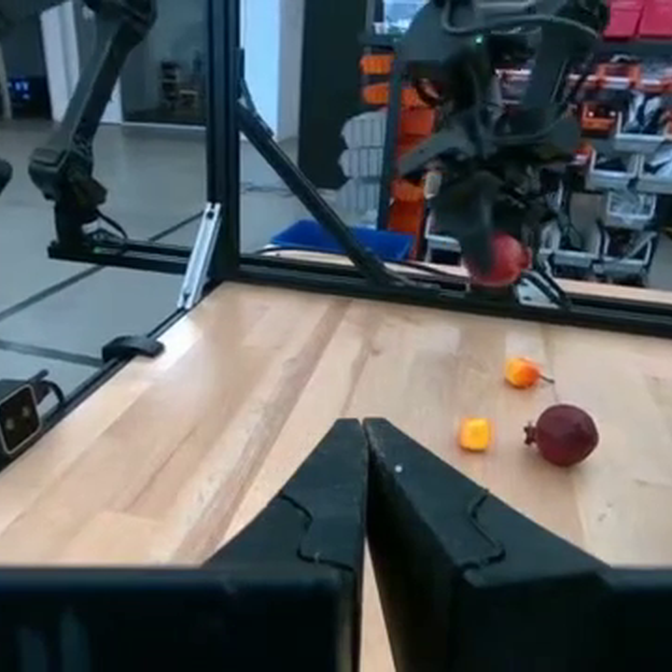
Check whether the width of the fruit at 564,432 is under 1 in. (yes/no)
no
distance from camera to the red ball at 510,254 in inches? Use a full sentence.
The range from the camera to the red ball at 510,254 is 20.1 in.
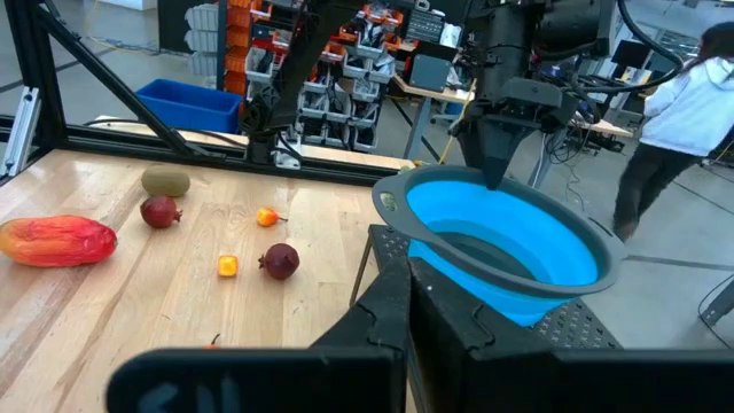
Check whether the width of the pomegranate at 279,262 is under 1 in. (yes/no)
no
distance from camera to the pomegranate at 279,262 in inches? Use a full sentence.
The range from the camera to the pomegranate at 279,262 is 19.7 in.
